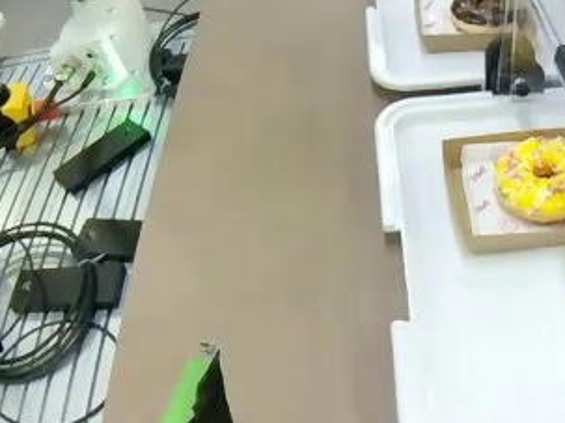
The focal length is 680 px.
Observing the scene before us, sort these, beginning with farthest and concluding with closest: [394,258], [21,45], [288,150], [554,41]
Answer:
[21,45] > [288,150] > [394,258] > [554,41]

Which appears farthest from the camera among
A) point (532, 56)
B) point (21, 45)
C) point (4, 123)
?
point (21, 45)

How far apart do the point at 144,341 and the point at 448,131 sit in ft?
1.195

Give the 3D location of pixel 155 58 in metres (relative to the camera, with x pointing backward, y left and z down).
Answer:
(-1.108, 0.217, -0.254)

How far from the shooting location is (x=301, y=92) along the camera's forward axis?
787mm

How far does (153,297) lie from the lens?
2.007 ft

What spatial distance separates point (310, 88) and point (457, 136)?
20.1cm

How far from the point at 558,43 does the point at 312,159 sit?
307 mm

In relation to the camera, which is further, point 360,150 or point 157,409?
point 360,150

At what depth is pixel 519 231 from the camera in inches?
21.65

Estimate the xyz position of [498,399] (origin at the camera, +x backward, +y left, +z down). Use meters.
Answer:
(-0.467, -0.156, 0.140)

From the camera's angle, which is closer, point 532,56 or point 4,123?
point 532,56

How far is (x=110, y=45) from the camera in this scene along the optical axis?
3.510 ft

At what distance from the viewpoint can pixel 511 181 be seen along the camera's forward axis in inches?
23.05

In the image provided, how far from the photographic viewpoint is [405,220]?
60.7 cm

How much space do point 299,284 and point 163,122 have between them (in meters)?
0.535

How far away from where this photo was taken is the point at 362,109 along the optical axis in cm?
74.3

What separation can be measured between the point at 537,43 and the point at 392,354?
1.109 feet

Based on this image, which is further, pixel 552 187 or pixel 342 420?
pixel 552 187

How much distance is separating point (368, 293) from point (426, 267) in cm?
5.4

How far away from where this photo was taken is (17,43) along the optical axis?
284.4 cm

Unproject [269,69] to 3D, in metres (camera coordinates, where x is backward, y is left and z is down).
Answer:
(-0.832, 0.018, -0.176)

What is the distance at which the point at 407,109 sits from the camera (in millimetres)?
690
